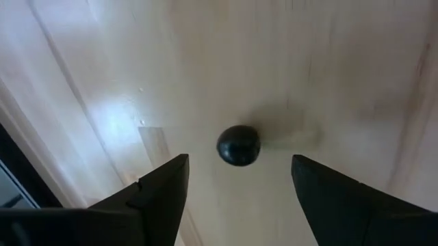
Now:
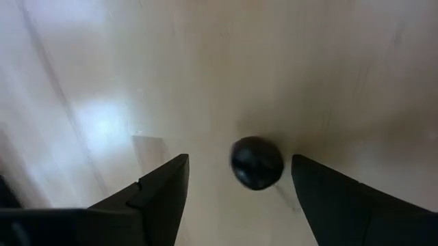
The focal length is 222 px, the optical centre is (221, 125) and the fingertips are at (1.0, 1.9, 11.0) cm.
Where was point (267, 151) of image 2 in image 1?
[247, 134]
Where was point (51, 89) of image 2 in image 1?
[69, 90]
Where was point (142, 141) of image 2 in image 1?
[146, 132]
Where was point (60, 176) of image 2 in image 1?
[82, 166]
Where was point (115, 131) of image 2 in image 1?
[123, 124]
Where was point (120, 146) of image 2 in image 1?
[129, 137]
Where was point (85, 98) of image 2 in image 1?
[97, 97]
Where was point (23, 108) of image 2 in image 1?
[47, 109]
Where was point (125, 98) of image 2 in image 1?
[129, 95]
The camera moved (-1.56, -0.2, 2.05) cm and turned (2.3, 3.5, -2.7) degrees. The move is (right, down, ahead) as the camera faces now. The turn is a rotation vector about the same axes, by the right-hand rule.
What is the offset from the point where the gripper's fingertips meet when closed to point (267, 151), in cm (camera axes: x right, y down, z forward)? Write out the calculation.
In image 1: (247, 134)
Lens distortion: small
With the camera's turn undone = (247, 134) rotated by (-2.3, -3.5, 2.7) degrees = (233, 144)
Disparity in x = 233 − 267 = -34 px
Pixels from centre = 233 − 221 = 12 px
Depth = (focal length × move right − pixels from centre × move ahead) / disparity = (222 × (-1.56) − 12 × 2.05) / (-34) = (-346.32 − 24.6) / (-34) = -370.92 / (-34) = 10.9 cm
Right of the camera = (x − centre x) × depth / focal length = (267 − 221) × 10.9 / 222 = 2.3 cm
Down from the camera = (y − centre y) × depth / focal length = (151 − 125) × 10.9 / 222 = 1.3 cm
From the fingertips = (right, down, depth) − fingertips = (2.3, 1.3, 10.9) − (1.0, 1.9, 11.0) = (1.3, -0.6, -0.1) cm
Between the fingers? yes
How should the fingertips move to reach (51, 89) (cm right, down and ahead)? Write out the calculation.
In image 1: (69, 90)
Lens distortion: small
With the camera's turn undone = (69, 90) rotated by (-2.3, -3.5, 2.7) degrees = (51, 90)
Disparity in y = 90 − 89 = 1 px, too small to triangulate
Estimated depth ≈ 14.7 cm
Right of the camera = (x − centre x) × depth / focal length = (51 − 221) × 14.7 / 222 = -11.3 cm
Down from the camera = (y − centre y) × depth / focal length = (89 − 125) × 14.7 / 222 = -2.4 cm
From the fingertips = (right, down, depth) − fingertips = (-11.3, -2.4, 14.7) − (1.0, 1.9, 11.0) = (-12.3, -4.3, 3.7) cm
Between the fingers? no
